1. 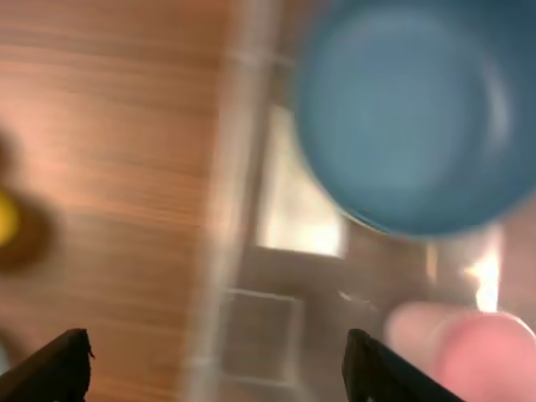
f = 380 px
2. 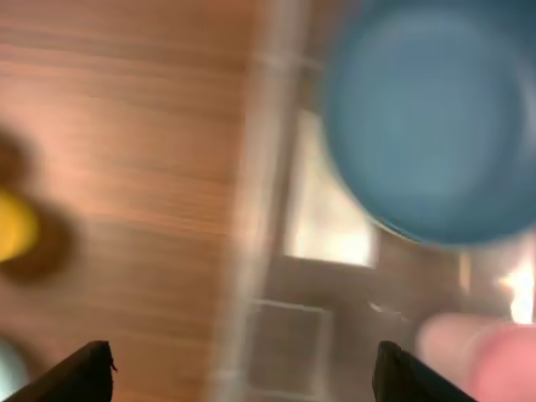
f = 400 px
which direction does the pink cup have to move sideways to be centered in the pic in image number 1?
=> Left
